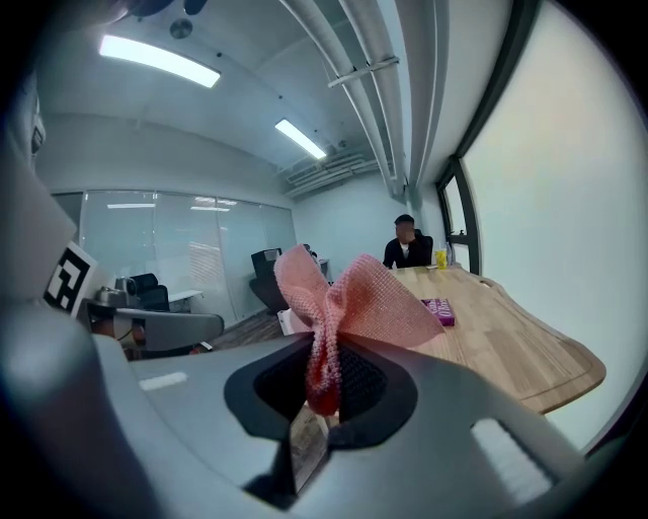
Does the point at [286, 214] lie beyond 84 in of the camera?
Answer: Yes.
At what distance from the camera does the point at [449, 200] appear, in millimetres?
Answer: 1693 mm, roughly.
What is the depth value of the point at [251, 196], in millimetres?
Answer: Roughly 3022 mm from the viewpoint.
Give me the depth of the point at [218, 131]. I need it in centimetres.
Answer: That's 189.0 cm.
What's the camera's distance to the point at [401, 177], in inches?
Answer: Approximately 83.5 in.
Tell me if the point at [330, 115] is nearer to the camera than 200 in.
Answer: Yes.
